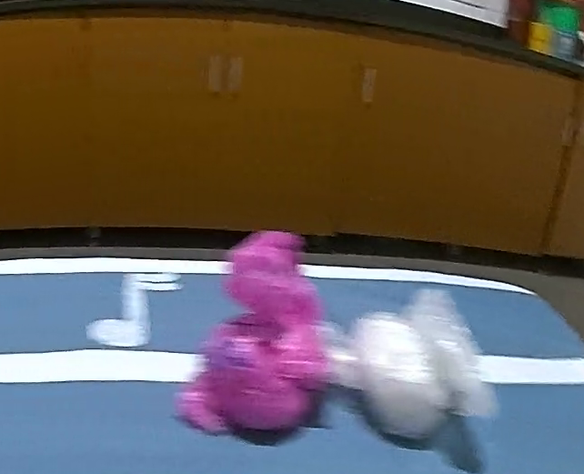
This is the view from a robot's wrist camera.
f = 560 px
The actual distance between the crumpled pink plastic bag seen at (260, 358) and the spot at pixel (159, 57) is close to 1.35 metres.
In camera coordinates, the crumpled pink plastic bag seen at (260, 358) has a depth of 0.25 metres.
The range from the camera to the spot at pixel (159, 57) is 1.44 metres.
